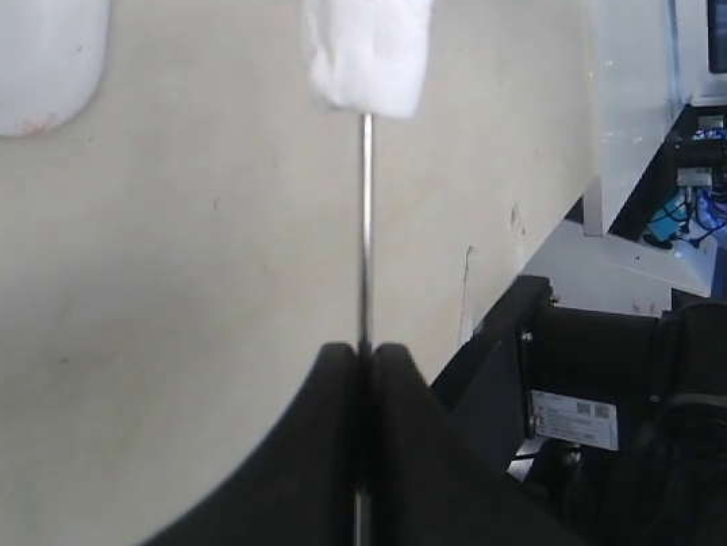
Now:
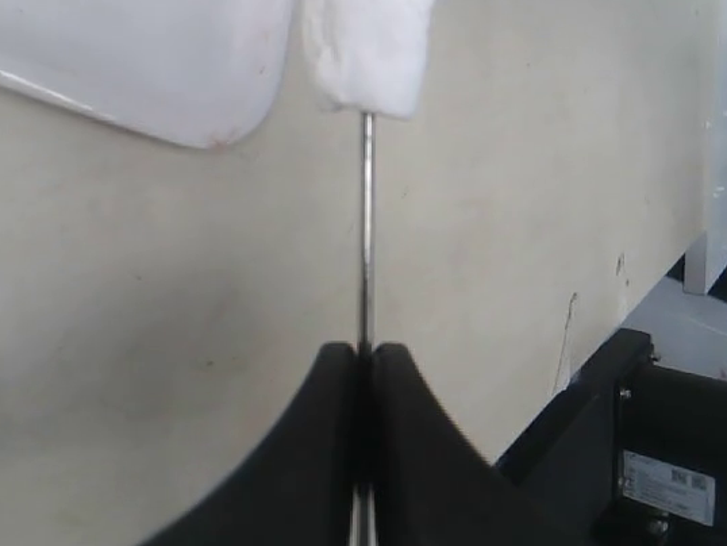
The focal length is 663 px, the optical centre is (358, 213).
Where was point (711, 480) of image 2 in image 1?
[612, 407]
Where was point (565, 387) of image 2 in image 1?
[469, 338]
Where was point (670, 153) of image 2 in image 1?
[555, 103]
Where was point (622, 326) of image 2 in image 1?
[521, 273]
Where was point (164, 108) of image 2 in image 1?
out of view
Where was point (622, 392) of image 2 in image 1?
[523, 336]
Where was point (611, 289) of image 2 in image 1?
[507, 240]
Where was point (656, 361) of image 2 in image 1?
[555, 302]
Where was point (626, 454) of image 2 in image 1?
[534, 394]
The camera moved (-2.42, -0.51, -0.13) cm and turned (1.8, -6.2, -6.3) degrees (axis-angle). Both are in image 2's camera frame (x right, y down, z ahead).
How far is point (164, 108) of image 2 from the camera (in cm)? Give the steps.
In image 1: out of view, so can't triangulate
Depth ≈ 18.1 cm
